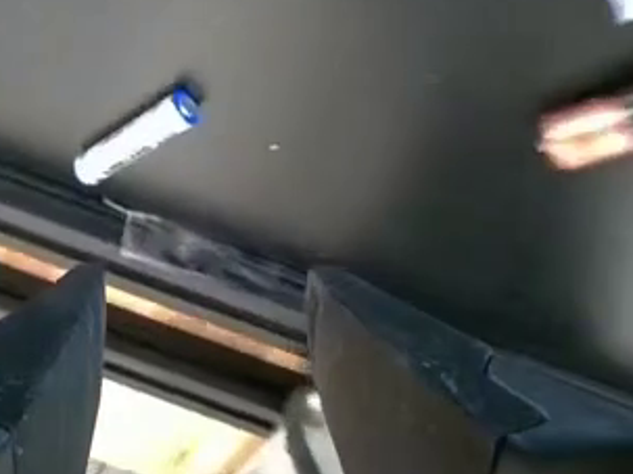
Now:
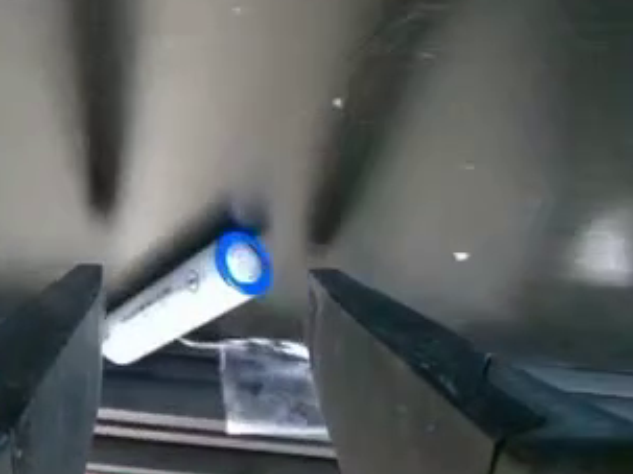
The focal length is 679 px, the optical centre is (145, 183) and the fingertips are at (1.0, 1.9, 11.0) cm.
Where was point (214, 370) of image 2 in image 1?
[118, 220]
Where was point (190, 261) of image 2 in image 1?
[144, 115]
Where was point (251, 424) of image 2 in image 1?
[138, 254]
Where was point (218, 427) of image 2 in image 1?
[112, 250]
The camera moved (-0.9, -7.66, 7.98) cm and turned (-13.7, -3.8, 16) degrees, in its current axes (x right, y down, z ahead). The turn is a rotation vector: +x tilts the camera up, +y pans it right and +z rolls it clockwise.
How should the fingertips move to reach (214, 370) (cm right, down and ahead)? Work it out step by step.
Match in image 1: (118, 220)
Lens distortion: small
Corrected for the turn = (118, 220) rotated by (13.7, 3.8, -16) degrees = (151, 58)
Shift in y = 58 - 370 = -312 px
Pixels from centre = 58 - 183 = -125 px
Depth = (focal length · move down - pixels from centre · move ahead) / shift = (679 · (-7.66) - (-125) · 7.98) / (-312) = (-5201.14 - (-997.5)) / (-312) = -4203.64 / (-312) = 13.5 cm
Right of the camera = (x - centre x) · depth / focal length = (214 - 145) · 13.5 / 679 = 1.4 cm
Down from the camera = (y - centre y) · depth / focal length = (370 - 183) · 13.5 / 679 = 3.7 cm
From the fingertips = (right, down, depth) - fingertips = (1.4, 3.7, 13.5) - (1.0, 1.9, 11.0) = (0.4, 1.8, 2.5) cm
Would the fingertips close on that exact spot? no
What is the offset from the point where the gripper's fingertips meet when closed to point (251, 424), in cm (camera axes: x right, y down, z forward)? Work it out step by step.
Match in image 1: (138, 254)
Lens distortion: small
Corrected for the turn = (138, 254) rotated by (13.7, 3.8, -16) degrees = (180, 86)
Shift in y = 86 - 424 = -338 px
Pixels from centre = 86 - 183 = -97 px
Depth = (focal length · move down - pixels from centre · move ahead) / shift = (679 · (-7.66) - (-97) · 7.98) / (-338) = (-5201.14 - (-774.06)) / (-338) = -4427.08 / (-338) = 13.1 cm
Right of the camera = (x - centre x) · depth / focal length = (251 - 145) · 13.1 / 679 = 2.0 cm
Down from the camera = (y - centre y) · depth / focal length = (424 - 183) · 13.1 / 679 = 4.6 cm
From the fingertips = (right, down, depth) - fingertips = (2.0, 4.6, 13.1) - (1.0, 1.9, 11.0) = (1.0, 2.7, 2.1) cm
Would the fingertips close on that exact spot? no
